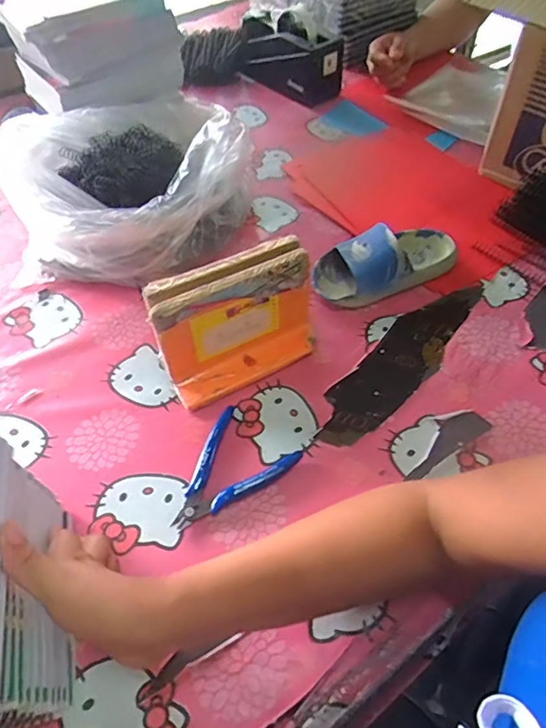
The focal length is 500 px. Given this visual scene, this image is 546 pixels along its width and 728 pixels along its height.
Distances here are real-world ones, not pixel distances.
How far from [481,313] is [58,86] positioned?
0.633m

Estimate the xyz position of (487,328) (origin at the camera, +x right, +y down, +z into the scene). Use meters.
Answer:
(0.234, -0.039, 0.548)

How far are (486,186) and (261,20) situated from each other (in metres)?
0.537

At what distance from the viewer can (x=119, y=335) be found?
0.560 m

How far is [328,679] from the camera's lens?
35.4cm

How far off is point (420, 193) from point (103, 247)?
20.79 inches

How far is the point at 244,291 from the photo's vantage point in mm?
460

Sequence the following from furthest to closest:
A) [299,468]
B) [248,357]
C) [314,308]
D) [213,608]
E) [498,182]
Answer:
[498,182] → [314,308] → [248,357] → [299,468] → [213,608]

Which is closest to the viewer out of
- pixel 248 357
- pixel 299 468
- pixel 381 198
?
pixel 299 468

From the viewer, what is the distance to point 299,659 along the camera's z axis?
0.364 meters

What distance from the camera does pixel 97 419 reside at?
494mm

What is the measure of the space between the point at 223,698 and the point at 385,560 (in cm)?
14.9

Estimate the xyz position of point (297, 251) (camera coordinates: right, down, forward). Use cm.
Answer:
(2.3, -10.6, 47.1)

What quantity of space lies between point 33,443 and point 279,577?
28.7 cm

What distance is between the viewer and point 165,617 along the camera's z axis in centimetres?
29.6

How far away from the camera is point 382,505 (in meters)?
0.348

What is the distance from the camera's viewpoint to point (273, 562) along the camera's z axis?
1.057 feet

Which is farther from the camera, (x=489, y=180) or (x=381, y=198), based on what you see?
(x=381, y=198)

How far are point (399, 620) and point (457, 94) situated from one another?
3.367 feet

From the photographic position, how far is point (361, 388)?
508 mm

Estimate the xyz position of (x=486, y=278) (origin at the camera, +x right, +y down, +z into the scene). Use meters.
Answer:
(0.254, -0.101, 0.597)

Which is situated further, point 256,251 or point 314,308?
point 314,308

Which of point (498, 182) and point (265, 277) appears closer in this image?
point (265, 277)
